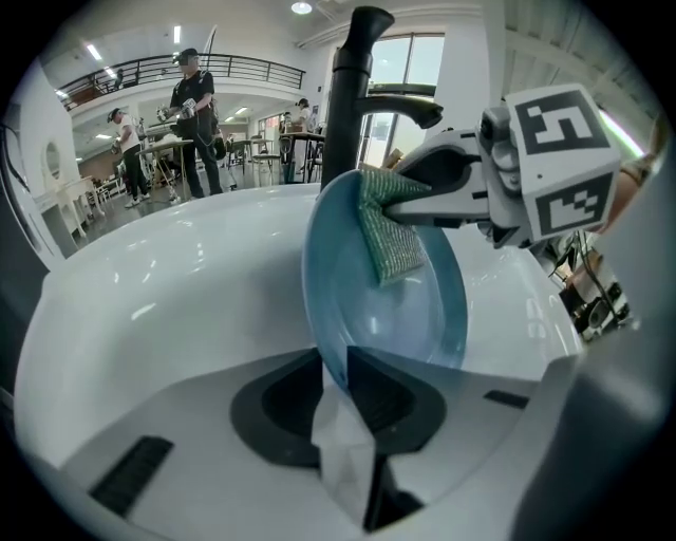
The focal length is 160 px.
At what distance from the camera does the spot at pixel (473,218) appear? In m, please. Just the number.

0.102

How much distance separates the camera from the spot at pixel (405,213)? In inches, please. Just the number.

5.5

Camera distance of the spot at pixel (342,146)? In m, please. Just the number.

0.144

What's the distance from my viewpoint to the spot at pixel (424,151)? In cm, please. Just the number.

12.6

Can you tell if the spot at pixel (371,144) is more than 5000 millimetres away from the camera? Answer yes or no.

no

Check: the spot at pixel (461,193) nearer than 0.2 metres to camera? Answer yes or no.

yes

